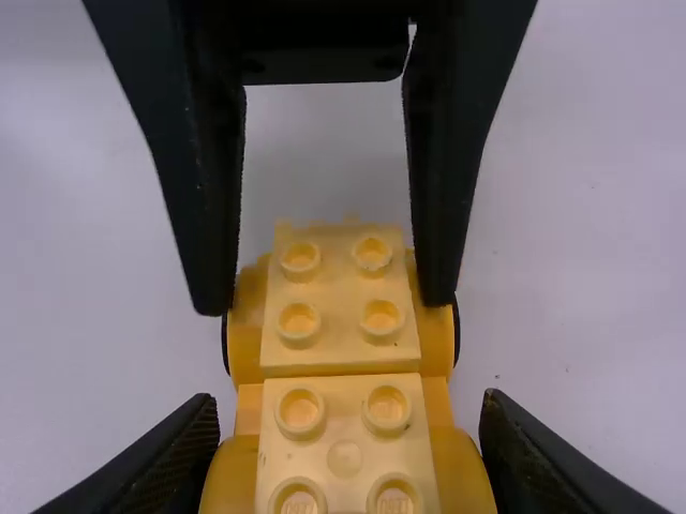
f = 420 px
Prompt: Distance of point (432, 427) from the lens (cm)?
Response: 8.6 cm.

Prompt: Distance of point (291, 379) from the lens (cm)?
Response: 8.4 cm.

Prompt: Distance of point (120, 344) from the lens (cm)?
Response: 13.4 cm.

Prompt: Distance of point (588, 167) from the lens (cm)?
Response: 18.0 cm.

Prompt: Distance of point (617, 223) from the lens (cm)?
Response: 16.1 cm.

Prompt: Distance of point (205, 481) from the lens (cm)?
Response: 8.3 cm.

